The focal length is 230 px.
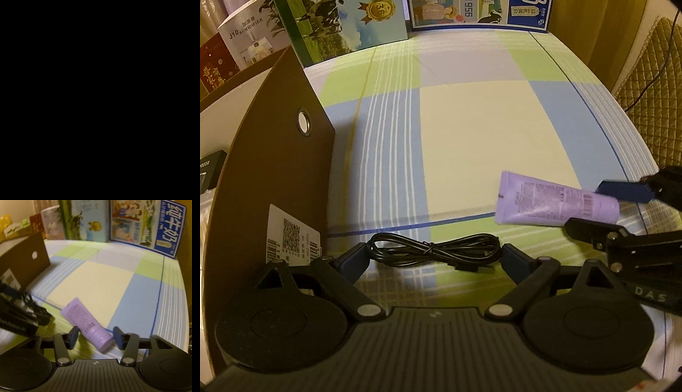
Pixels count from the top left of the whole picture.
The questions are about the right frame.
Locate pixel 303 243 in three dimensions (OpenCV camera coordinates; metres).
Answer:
(-0.091, 0.036, 0.132)

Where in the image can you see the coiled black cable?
[434, 250]

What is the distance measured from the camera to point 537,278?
0.076 metres

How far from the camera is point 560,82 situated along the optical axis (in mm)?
255

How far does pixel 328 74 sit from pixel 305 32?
9.8 centimetres

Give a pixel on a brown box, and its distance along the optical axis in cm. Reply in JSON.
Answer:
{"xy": [275, 169], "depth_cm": 11.3}

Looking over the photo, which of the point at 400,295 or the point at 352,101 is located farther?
the point at 352,101

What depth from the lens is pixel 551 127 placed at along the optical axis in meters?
0.216

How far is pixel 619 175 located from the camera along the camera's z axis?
184 mm

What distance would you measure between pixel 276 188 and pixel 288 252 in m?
0.040

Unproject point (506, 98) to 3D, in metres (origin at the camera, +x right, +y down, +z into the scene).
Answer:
(0.084, -0.108, 0.239)

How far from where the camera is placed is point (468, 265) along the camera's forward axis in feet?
0.477

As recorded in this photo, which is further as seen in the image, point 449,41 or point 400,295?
point 449,41

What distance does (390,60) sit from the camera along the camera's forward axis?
29.4cm

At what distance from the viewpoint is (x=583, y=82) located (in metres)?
0.257

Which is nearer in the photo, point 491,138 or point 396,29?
point 491,138

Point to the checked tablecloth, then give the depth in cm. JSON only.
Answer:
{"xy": [496, 126], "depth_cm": 21.9}

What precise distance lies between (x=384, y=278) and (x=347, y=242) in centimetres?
4.4

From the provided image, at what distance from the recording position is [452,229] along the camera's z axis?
6.85 inches

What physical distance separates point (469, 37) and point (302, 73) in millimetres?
293
